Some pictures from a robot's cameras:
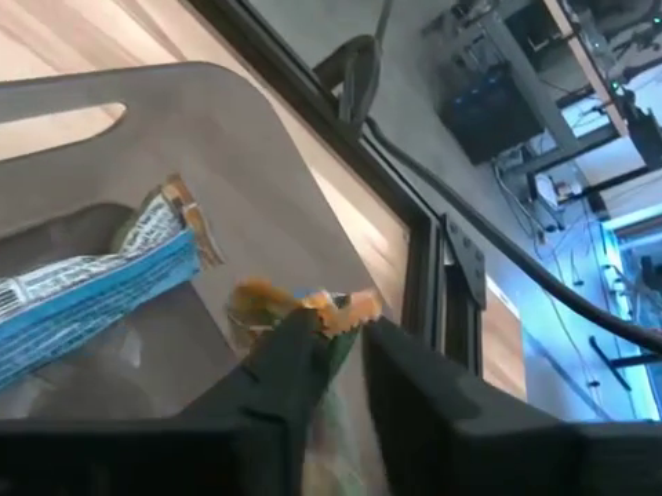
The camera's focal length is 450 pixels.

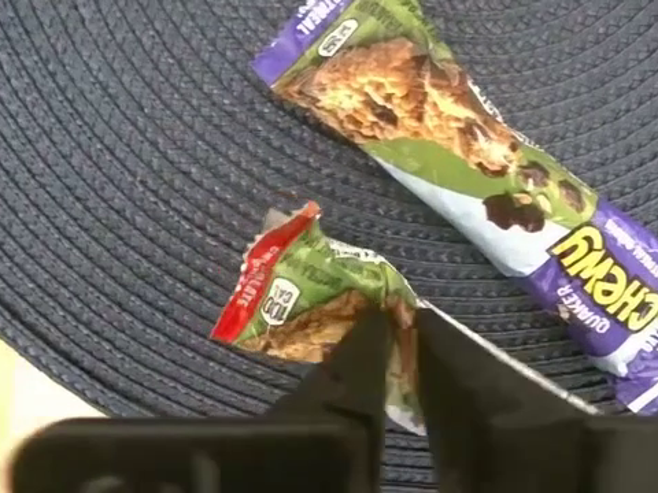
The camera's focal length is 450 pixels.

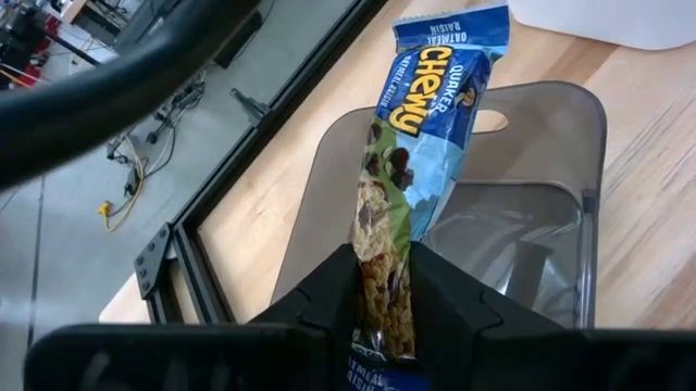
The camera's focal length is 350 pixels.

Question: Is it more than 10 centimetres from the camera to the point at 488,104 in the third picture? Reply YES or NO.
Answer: YES.

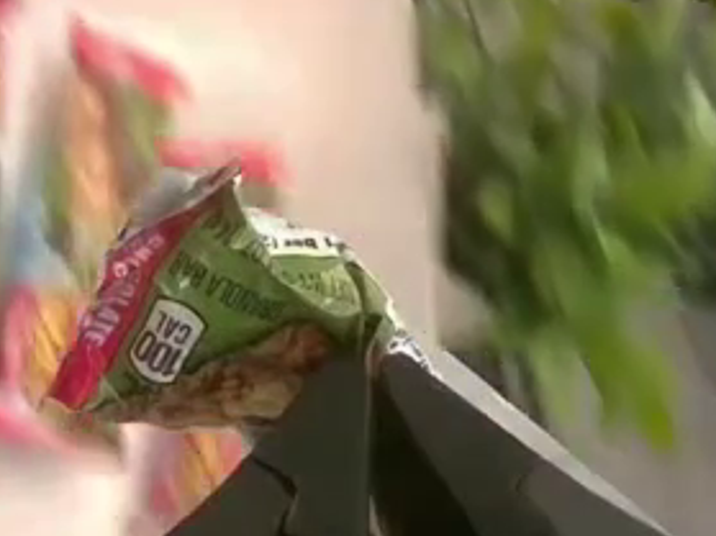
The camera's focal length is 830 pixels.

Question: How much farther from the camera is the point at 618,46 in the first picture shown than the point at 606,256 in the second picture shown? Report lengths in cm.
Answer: 311 centimetres.

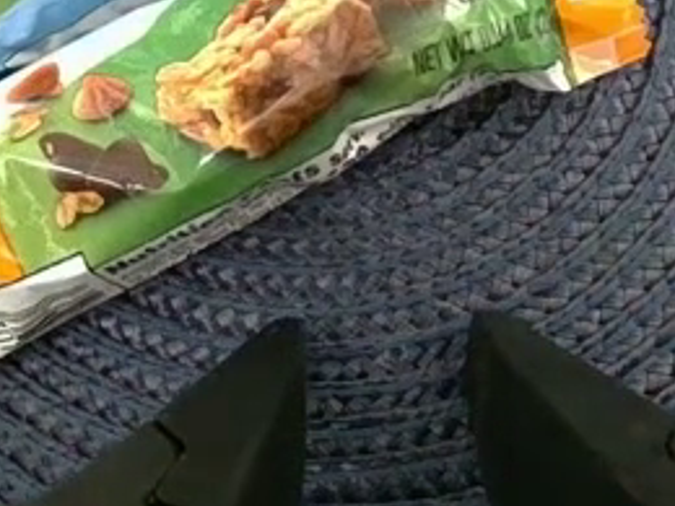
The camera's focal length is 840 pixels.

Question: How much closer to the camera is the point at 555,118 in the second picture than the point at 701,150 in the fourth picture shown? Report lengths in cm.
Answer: 9 centimetres.

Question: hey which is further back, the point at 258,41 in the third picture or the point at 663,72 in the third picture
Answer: The point at 258,41 in the third picture.

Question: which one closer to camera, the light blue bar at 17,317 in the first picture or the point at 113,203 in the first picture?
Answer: The light blue bar at 17,317 in the first picture.

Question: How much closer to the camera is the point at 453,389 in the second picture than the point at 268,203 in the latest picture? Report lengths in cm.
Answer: 4 centimetres.

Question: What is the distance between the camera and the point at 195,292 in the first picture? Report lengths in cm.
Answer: 20 centimetres.

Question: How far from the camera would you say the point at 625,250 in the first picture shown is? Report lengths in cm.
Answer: 479 centimetres.

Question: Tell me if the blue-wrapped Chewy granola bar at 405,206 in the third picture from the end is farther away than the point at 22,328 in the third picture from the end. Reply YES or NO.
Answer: NO.

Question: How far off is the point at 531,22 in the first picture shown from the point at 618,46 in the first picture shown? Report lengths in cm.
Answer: 82 centimetres.

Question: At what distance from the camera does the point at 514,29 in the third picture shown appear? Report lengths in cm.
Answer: 27 centimetres.

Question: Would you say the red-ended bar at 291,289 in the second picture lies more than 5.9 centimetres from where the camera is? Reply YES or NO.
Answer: YES.

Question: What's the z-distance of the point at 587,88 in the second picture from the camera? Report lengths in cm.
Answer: 12 centimetres.

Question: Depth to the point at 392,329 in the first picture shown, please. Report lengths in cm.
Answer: 9 centimetres.

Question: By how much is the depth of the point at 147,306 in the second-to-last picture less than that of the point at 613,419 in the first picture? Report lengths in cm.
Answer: 332 centimetres.

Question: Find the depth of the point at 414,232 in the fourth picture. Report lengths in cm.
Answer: 25 centimetres.

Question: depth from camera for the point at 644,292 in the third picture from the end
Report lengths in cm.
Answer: 17 centimetres.

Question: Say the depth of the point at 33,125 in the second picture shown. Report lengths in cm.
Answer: 12 centimetres.

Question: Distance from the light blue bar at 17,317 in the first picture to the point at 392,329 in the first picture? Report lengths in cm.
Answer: 11 centimetres.

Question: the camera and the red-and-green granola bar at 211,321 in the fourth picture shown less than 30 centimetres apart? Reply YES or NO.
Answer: YES.

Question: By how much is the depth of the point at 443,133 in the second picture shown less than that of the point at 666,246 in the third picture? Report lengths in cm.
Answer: 7 centimetres.

